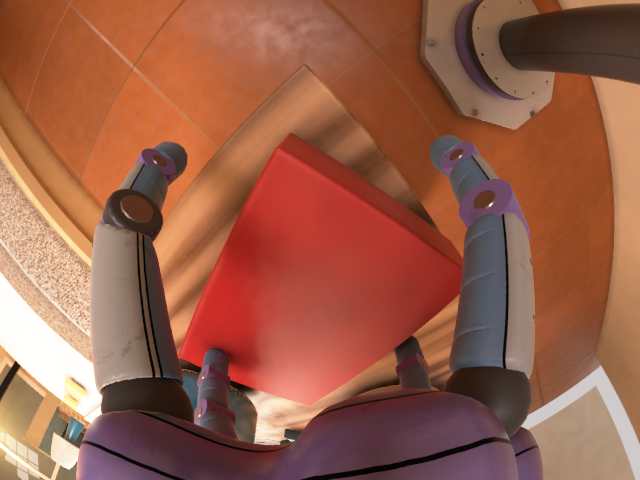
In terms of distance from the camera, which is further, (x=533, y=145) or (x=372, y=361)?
(x=533, y=145)

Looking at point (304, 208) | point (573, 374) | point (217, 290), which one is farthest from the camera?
point (573, 374)

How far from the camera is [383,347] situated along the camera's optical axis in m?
0.194

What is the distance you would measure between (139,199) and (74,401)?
7.017 ft

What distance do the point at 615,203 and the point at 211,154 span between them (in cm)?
191.0

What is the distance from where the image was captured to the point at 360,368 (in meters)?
0.211

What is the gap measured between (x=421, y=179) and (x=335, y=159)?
73.4cm

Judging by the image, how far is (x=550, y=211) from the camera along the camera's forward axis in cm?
84.2

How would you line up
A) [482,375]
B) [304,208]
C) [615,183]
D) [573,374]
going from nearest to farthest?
[482,375] → [304,208] → [615,183] → [573,374]

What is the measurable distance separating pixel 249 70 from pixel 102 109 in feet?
1.958

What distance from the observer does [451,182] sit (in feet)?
0.346

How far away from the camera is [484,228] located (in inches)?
2.73

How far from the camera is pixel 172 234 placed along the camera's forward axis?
0.203m

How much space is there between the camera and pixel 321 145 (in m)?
0.166

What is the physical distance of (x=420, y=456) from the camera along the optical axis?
21 mm

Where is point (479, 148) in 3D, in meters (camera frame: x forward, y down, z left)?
(0.743, -0.304, -0.530)

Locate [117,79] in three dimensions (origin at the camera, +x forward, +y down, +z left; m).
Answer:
(0.619, -0.558, 0.704)

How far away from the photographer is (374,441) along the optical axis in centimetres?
2.3

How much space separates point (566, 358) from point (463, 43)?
8.956 feet

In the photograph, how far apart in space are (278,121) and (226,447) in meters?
0.166

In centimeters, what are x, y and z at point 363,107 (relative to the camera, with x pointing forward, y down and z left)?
(70.3, -38.5, -12.6)

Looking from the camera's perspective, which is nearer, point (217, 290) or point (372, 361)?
point (217, 290)

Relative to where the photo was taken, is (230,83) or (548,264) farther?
(548,264)
